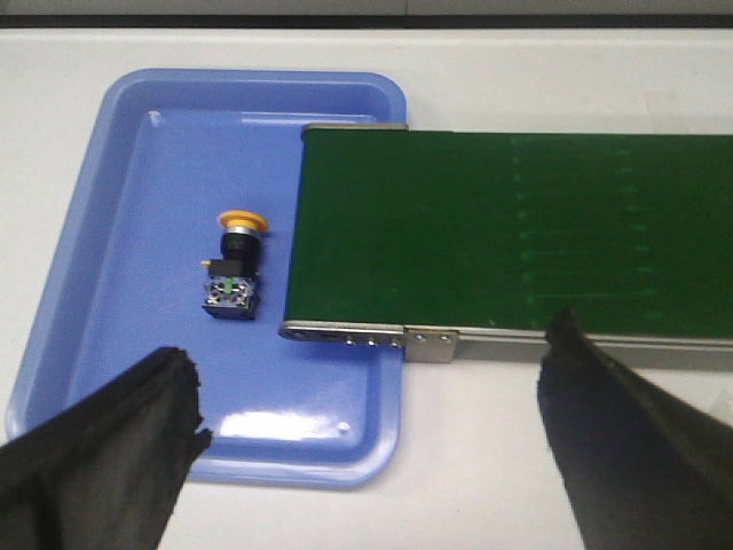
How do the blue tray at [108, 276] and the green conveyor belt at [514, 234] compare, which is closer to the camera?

the green conveyor belt

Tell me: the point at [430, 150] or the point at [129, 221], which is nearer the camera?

the point at [430, 150]

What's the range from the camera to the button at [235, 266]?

0.413 m

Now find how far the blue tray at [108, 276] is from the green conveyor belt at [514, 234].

0.312 m

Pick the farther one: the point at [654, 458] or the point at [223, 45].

the point at [223, 45]

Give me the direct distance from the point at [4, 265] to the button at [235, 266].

0.198 m

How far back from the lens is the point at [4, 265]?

0.453 m

